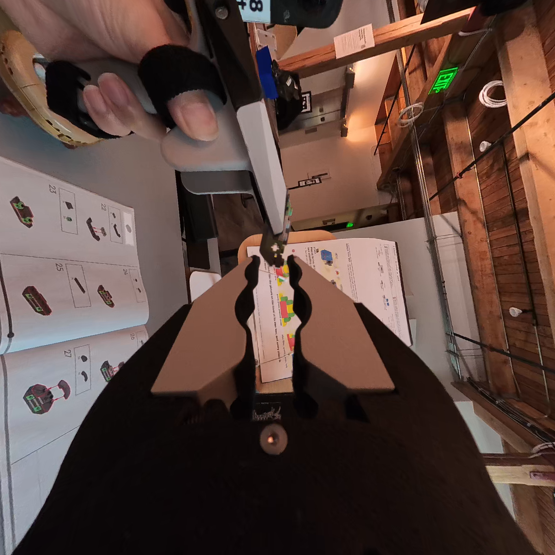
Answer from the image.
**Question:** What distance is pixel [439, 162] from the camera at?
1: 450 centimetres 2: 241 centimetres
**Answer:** 1

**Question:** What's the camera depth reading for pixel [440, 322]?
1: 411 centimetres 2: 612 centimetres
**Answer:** 1

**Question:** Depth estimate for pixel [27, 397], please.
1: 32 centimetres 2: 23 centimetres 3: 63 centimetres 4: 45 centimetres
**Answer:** 2

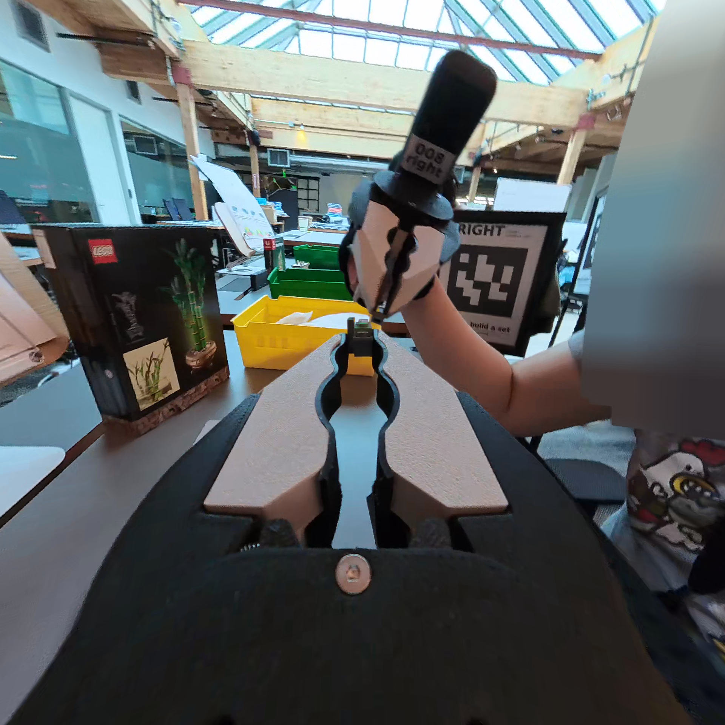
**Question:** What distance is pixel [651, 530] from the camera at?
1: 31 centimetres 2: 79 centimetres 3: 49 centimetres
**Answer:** 1

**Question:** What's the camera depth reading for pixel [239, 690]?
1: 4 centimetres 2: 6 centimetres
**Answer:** 1

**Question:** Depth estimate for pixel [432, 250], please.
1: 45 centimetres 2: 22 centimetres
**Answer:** 2

